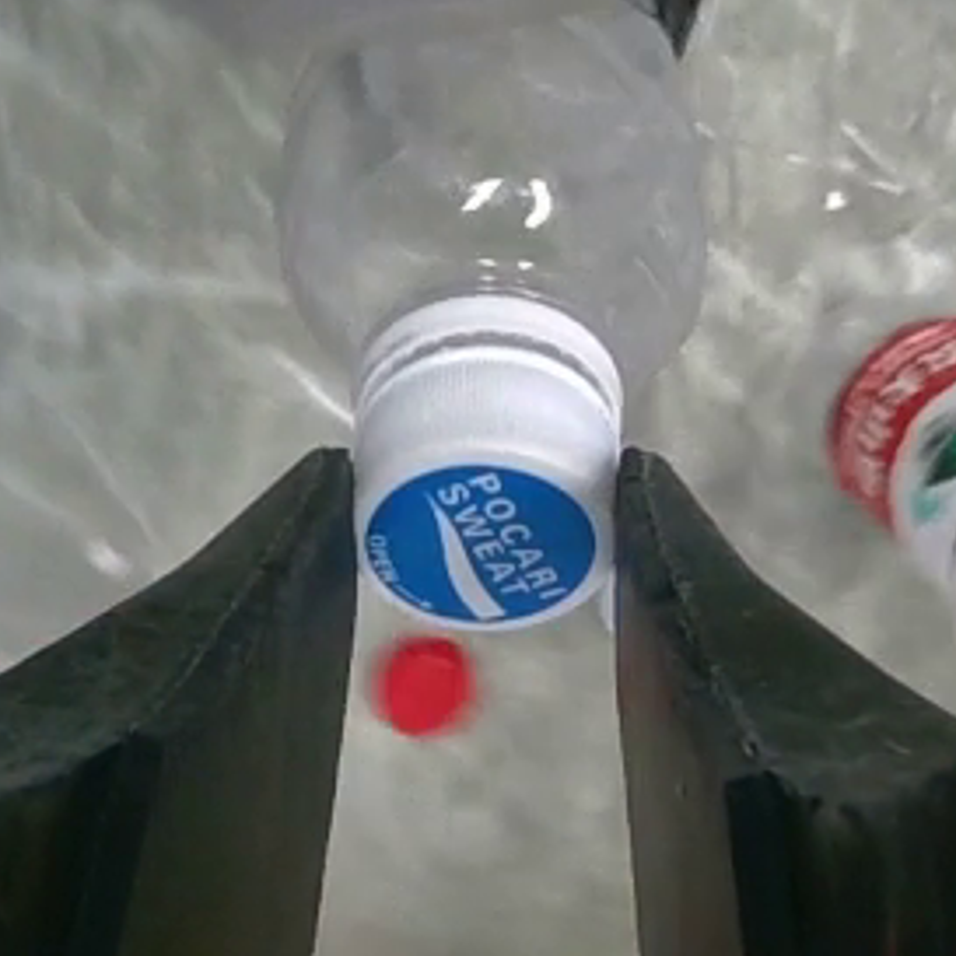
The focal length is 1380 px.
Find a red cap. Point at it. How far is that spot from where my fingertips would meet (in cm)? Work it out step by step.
Where the fingertips would meet: at (481, 486), depth ≈ 14.9 cm
Red cap: at (421, 691), depth ≈ 42.7 cm
Ahead = object depth − fingertip depth = 42.7 − 14.9 = 27.8 cm
Right of the fingertips ≈ -2.8 cm
Down from the fingertips ≈ 9.8 cm
Straight-line distance = √(ahead² + right² + down²) = √(27.8² + (-2.8)² + 9.8²) = 29.6 cm
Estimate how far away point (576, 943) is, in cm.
47.6
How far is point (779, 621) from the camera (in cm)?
9.6
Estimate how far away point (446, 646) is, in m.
0.43
